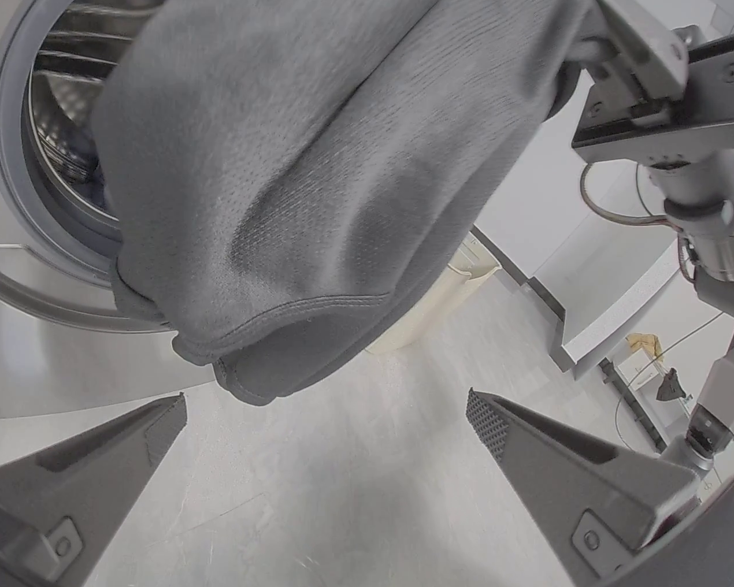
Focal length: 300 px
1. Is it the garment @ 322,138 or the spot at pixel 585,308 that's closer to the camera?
Going with the garment @ 322,138.
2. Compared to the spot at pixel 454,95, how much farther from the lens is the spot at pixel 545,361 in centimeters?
My estimate is 152.8 centimetres.
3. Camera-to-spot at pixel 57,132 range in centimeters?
It's about 25.3 centimetres away.
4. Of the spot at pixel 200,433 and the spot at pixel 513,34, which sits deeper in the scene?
Probably the spot at pixel 200,433.
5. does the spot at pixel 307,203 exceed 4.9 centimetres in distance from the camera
yes
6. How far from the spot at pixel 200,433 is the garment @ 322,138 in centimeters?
I get 54.9 centimetres.
